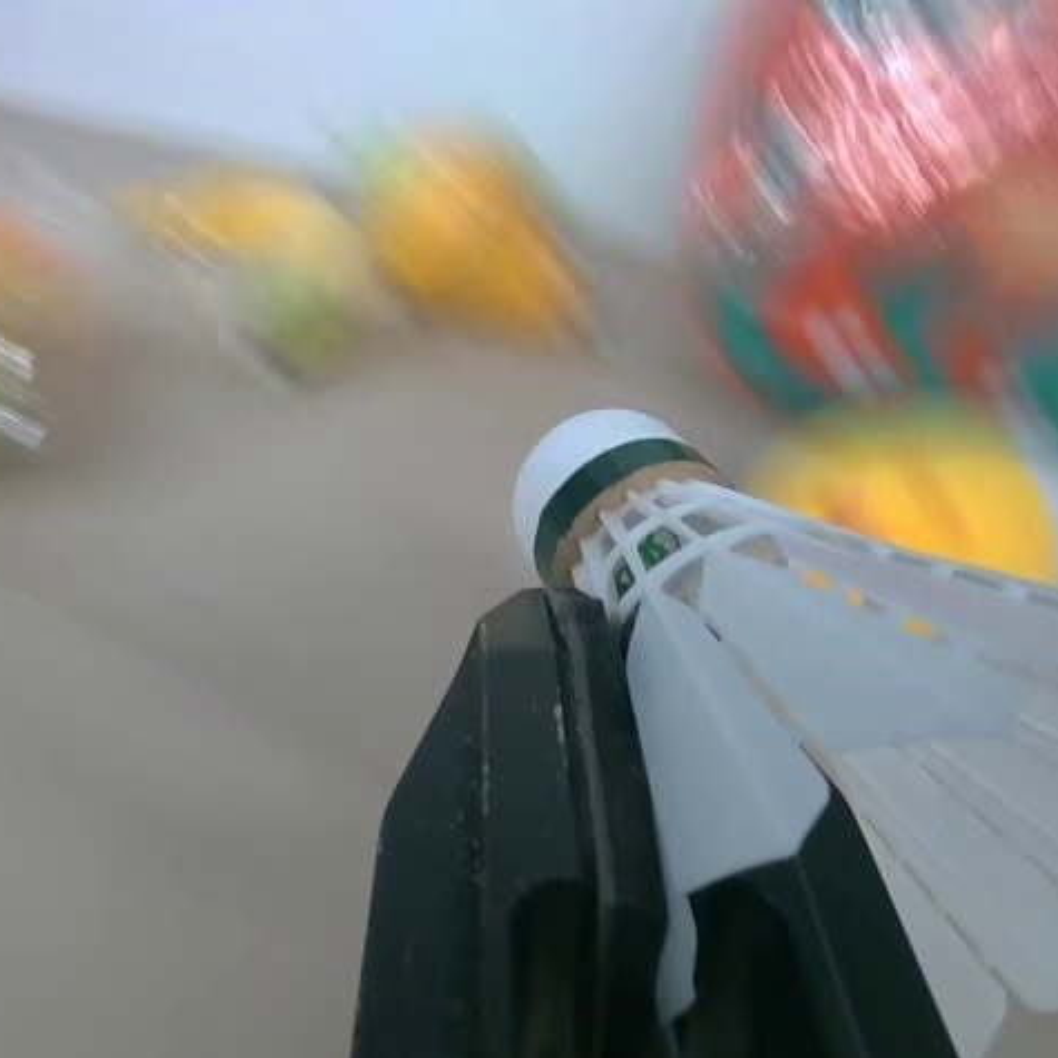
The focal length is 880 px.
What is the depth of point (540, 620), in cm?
7.8
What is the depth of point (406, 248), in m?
0.336
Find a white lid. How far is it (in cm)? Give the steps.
Location: (584, 435)
Opposite edges: (512, 518), (643, 415)
Size in pixels = √((643 − 512)² + (518 − 415)²) = 167 px
True size ≈ 2.3 cm
Distance from the camera = focal length × true size ÷ size in pixels = 880 × 2.3 ÷ 167 = 12.1 cm
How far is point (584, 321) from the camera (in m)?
0.373
